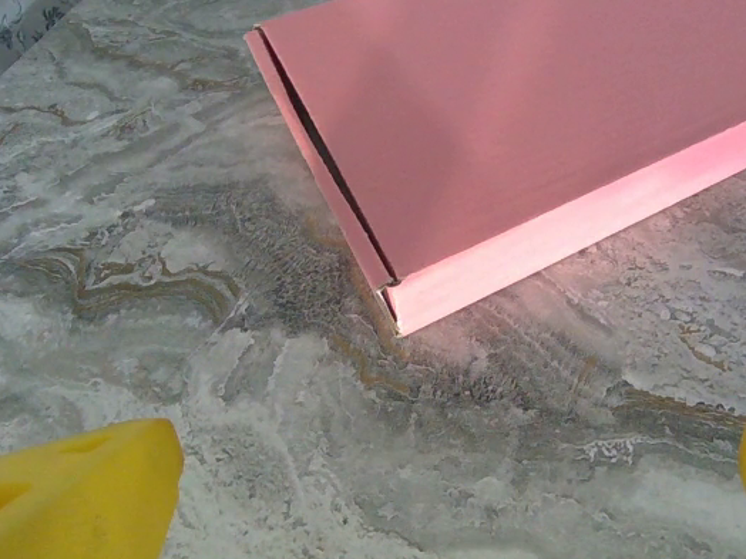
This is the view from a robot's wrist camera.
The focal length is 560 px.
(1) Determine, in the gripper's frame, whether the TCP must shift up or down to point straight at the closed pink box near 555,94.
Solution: up
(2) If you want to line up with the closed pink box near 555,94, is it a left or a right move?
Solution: right
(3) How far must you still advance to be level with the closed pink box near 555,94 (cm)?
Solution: 11.0
